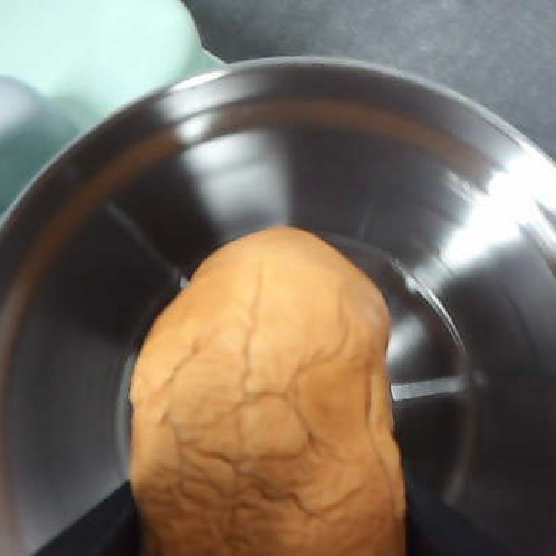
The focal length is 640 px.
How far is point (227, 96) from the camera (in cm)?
15.0
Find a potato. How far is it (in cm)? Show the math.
Position in the image: (270, 472)
Endpoints: (130, 455), (399, 455)
Apparent size = 399 - 130 = 269 px
Real size ≈ 4.7 cm
Distance = focal length × real size / apparent size = 640 × 4.7 / 269 = 11.2 cm
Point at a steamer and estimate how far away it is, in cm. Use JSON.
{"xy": [512, 230], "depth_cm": 15.1}
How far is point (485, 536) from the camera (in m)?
0.093
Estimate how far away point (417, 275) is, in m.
0.183
